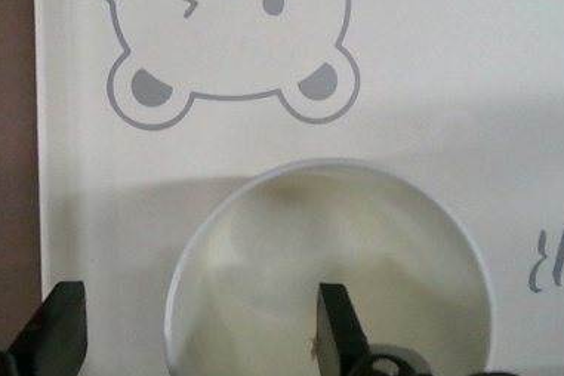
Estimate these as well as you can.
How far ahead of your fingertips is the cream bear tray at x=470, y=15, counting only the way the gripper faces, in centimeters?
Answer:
6.7 centimeters
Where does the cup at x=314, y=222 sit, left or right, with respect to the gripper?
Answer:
right
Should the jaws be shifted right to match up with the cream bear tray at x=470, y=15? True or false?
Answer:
true
